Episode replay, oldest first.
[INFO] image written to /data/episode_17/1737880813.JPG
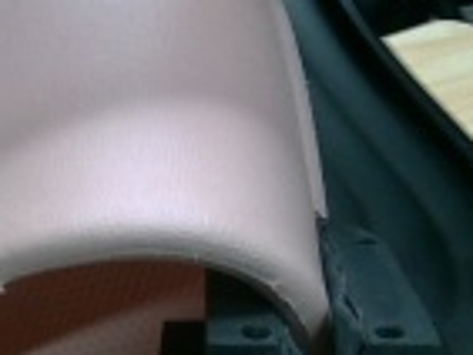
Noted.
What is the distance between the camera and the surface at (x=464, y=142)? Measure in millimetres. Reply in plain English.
254 mm from the camera.

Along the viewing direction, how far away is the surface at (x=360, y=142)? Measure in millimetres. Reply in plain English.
I'd say 260 mm.

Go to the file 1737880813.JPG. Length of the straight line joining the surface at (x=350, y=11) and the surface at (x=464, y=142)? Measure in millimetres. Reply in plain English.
Roughly 64 mm.

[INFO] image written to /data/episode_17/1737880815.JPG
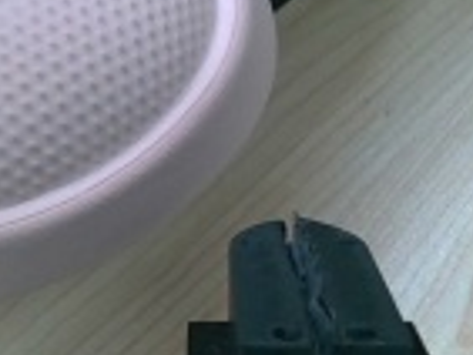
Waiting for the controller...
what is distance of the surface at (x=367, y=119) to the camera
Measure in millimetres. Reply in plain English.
I'd say 232 mm.

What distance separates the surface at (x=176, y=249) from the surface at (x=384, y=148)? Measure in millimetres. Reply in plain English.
Close to 70 mm.

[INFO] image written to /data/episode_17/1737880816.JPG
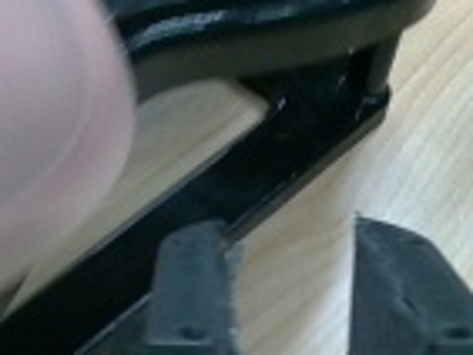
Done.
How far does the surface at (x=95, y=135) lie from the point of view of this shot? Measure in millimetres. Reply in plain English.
About 130 mm.

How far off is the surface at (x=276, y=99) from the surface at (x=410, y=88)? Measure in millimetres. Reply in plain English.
Close to 65 mm.

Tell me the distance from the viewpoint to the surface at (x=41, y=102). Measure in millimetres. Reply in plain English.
Approximately 126 mm.

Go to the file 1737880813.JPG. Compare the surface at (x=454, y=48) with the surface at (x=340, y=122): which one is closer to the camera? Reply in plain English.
The surface at (x=340, y=122), by the look of it.

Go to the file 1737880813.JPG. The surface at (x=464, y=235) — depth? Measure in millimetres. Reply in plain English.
244 mm from the camera.

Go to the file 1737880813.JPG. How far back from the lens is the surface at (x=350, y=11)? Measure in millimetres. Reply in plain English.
274 mm from the camera.

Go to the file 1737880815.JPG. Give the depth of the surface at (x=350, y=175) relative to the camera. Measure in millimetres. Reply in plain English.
I'd say 222 mm.

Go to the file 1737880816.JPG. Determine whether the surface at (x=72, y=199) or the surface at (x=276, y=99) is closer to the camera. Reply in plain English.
the surface at (x=72, y=199)

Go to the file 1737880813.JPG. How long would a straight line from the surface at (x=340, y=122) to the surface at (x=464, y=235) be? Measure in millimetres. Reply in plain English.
~59 mm

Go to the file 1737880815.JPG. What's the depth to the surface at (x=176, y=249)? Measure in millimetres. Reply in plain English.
Depth: 215 mm.

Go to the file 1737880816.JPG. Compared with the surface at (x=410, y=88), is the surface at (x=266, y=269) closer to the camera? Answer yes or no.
Yes.

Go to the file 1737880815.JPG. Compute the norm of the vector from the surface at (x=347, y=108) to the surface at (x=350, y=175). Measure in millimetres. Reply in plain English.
Approximately 25 mm.

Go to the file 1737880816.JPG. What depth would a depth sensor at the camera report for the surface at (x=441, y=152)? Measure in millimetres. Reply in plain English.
I'd estimate 307 mm.

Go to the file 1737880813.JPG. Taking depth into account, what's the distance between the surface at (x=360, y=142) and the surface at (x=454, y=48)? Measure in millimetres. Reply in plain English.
Roughly 380 mm.

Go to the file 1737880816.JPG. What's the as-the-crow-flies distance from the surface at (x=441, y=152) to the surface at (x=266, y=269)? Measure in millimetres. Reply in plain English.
Approximately 95 mm.

